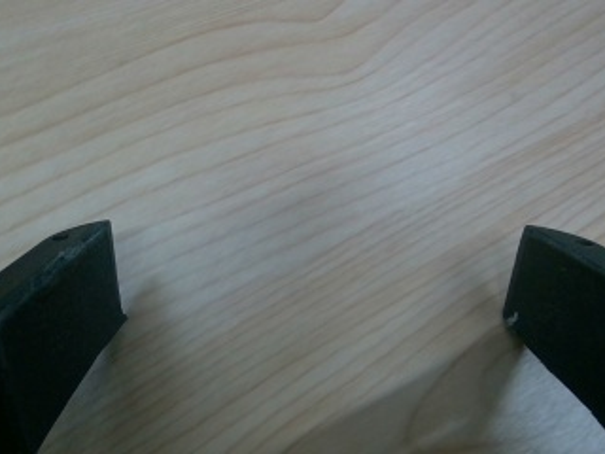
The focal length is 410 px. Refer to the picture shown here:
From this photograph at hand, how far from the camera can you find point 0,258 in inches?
4.08

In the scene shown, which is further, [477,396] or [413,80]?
[413,80]

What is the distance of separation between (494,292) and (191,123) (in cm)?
9.7

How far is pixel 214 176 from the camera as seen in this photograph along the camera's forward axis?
0.12m

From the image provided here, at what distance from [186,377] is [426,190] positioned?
8.1cm

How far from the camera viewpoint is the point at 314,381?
0.10 m

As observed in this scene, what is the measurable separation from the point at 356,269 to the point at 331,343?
0.066 feet

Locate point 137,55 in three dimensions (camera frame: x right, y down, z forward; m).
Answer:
(-0.056, -0.058, 0.134)

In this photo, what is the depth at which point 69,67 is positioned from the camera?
13.1 cm

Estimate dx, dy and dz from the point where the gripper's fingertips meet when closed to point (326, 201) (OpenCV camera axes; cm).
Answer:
(0.5, -1.5, 0.2)

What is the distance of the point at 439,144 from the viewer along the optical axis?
0.13 m

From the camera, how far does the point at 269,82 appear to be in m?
0.13

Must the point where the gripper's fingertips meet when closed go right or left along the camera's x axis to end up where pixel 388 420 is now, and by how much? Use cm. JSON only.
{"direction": "right", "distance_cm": 1.8}

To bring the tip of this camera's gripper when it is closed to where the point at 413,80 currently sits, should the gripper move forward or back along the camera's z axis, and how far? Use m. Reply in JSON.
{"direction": "forward", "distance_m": 0.021}

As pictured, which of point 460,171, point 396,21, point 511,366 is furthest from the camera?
point 396,21

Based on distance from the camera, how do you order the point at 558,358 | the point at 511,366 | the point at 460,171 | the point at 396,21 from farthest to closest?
the point at 396,21
the point at 460,171
the point at 511,366
the point at 558,358

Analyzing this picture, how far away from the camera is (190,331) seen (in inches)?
3.91

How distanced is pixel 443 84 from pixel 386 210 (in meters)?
0.05

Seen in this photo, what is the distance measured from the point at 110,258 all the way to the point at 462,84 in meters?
0.12

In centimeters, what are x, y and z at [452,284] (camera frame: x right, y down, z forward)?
(3.8, 1.5, 10.8)

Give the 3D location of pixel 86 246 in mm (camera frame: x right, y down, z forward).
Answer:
(-40, 4, 73)

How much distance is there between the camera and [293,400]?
9.5cm

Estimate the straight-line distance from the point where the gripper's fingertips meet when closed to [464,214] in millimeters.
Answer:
44

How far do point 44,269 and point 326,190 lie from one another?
0.244 ft

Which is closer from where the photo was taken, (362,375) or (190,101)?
(362,375)

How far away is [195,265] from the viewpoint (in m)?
0.11
